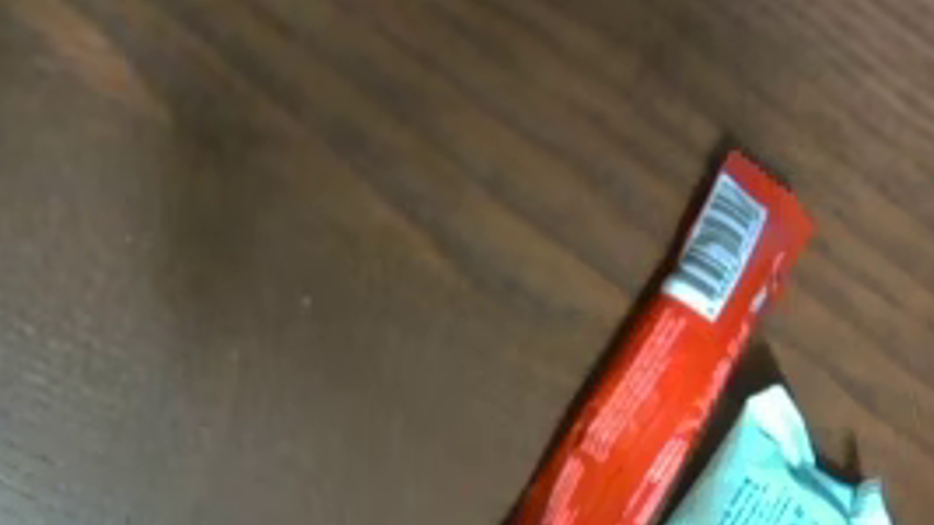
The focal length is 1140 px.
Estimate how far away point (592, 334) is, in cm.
27.6
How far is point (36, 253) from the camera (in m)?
0.25
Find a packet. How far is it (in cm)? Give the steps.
Location: (610, 474)
Edge pixels: (567, 431), (671, 495)
Size in pixels = √((671 − 567)² + (495 − 431)²) = 122 px
Physical size ≈ 2.9 cm
Depth = focal length × physical size / size in pixels = 1140 × 2.9 / 122 = 27.1 cm
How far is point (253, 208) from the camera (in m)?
0.26
